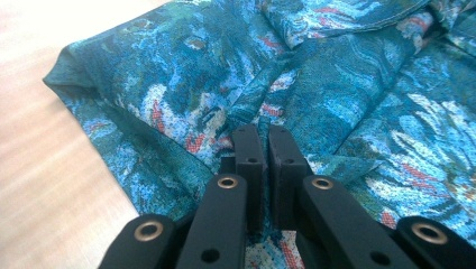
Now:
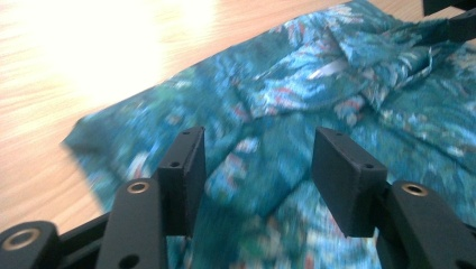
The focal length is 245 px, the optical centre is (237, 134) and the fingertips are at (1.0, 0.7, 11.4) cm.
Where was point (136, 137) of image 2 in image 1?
[146, 65]
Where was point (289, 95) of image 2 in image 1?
[335, 16]
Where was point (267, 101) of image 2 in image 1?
[308, 24]
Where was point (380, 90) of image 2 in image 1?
[450, 4]
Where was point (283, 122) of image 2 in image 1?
[330, 50]
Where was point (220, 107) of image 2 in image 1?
[247, 36]
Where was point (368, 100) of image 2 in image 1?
[438, 16]
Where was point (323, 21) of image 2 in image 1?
out of view
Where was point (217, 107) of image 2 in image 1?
[243, 35]
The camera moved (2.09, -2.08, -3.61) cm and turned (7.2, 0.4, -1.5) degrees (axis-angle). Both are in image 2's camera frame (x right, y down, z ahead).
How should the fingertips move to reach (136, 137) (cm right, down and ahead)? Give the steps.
In image 1: (146, 65)
Lens distortion: small
Corrected for the turn = (146, 65) rotated by (-7.2, -0.4, 1.5) degrees = (148, 95)
Parallax in y = 95 - 137 = -42 px
Pixels from centre = 95 - 134 = -39 px
Depth = (focal length × move down - pixels from centre × move ahead) / parallax = (245 × (-2.08) - (-39) × (-3.61)) / (-42) = (-509.6 - 140.79) / (-42) = -650.39 / (-42) = 15.5 cm
Right of the camera = (x - centre x) × depth / focal length = (136 - 237) × 15.5 / 245 = -6.4 cm
Down from the camera = (y - centre y) × depth / focal length = (137 - 134) × 15.5 / 245 = 0.2 cm
Offset = (right, down, depth) - fingertips = (-6.4, 0.2, 15.5) - (1.0, 0.7, 11.4) = (-7.4, -0.5, 4.1) cm
Would the fingertips close on that exact spot? no
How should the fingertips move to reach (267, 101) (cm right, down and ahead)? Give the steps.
In image 1: (308, 24)
Lens distortion: small
Corrected for the turn = (308, 24) rotated by (-7.2, -0.4, 1.5) degrees = (305, 61)
Parallax in y = 61 - 101 = -40 px
Pixels from centre = 61 - 134 = -73 px
Depth = (focal length × move down - pixels from centre × move ahead) / parallax = (245 × (-2.08) - (-73) × (-3.61)) / (-40) = (-509.6 - 263.53) / (-40) = -773.13 / (-40) = 19.3 cm
Right of the camera = (x - centre x) × depth / focal length = (267 - 237) × 19.3 / 245 = 2.4 cm
Down from the camera = (y - centre y) × depth / focal length = (101 - 134) × 19.3 / 245 = -2.6 cm
Offset = (right, down, depth) - fingertips = (2.4, -2.6, 19.3) - (1.0, 0.7, 11.4) = (1.4, -3.3, 7.9) cm
Would the fingertips close on that exact spot? no
